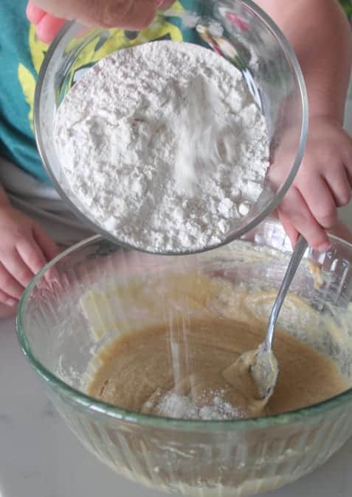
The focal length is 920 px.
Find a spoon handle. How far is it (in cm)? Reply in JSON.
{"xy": [285, 288], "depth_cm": 70.7}
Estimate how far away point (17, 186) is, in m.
1.01
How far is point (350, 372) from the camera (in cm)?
69.9
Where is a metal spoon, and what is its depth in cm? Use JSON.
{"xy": [264, 352], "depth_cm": 70.8}
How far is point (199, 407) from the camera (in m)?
0.66
